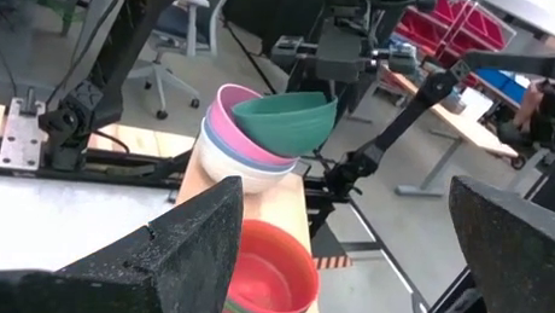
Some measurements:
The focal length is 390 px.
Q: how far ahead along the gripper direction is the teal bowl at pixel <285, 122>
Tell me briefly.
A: Roughly 0.391 m.
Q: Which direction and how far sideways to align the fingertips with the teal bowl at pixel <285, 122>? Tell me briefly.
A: About 0.048 m to the left, I think.
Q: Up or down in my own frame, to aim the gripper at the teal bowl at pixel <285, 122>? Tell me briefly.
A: Move down.
